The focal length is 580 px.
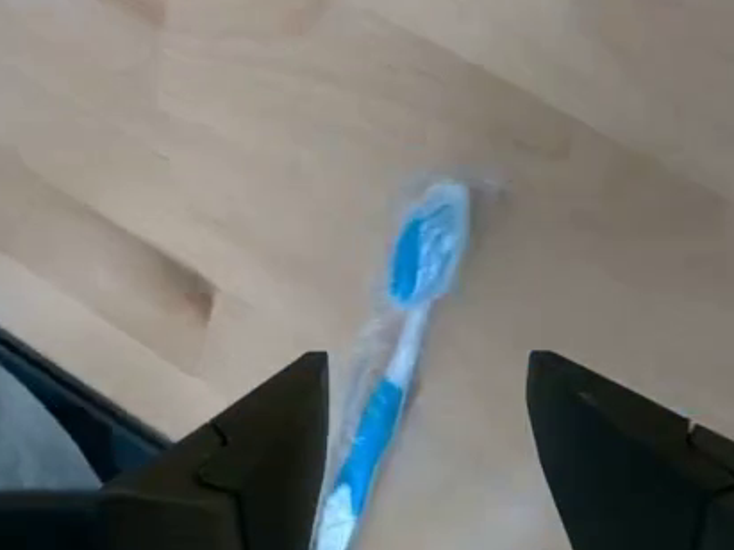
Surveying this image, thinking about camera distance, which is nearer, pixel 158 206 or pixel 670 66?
pixel 670 66

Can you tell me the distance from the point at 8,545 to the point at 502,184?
117 millimetres

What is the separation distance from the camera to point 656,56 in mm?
107

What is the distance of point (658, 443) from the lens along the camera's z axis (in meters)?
0.067

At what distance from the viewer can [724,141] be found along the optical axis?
11.0 centimetres

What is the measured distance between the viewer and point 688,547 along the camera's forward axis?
6.0 centimetres

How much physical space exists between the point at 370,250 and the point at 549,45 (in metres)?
0.069

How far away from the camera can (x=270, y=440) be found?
0.068 m

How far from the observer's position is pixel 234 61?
145mm

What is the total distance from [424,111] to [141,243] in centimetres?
11.4

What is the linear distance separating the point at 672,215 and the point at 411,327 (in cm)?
7.4

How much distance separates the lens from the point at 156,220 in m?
0.187

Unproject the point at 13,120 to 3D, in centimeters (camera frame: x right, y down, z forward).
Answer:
(-11.8, -5.2, 19.1)

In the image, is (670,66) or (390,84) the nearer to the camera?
(670,66)

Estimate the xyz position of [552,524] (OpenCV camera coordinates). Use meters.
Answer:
(0.060, 0.080, 0.184)

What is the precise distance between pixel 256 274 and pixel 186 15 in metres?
0.076

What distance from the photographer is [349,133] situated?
5.60 inches

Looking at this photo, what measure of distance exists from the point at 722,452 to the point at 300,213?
4.69 inches

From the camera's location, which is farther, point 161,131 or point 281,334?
point 281,334

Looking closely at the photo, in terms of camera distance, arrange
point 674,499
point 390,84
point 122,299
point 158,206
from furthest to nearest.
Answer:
point 122,299, point 158,206, point 390,84, point 674,499

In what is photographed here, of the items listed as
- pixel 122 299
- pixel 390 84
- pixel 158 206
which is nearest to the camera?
pixel 390 84

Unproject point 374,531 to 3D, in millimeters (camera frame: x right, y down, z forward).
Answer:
(3, 101, 227)

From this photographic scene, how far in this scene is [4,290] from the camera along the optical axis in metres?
0.250
